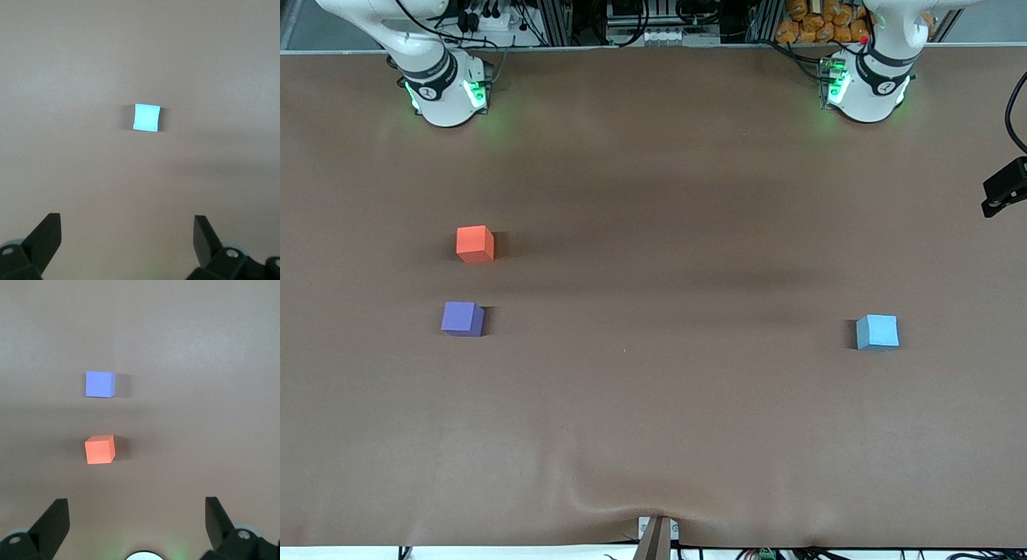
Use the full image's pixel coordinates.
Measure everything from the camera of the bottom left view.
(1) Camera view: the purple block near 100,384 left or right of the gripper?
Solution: Left
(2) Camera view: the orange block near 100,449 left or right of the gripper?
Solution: Left
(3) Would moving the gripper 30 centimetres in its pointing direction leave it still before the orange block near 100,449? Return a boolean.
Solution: True
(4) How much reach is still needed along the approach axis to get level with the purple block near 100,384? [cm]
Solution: 40.6 centimetres
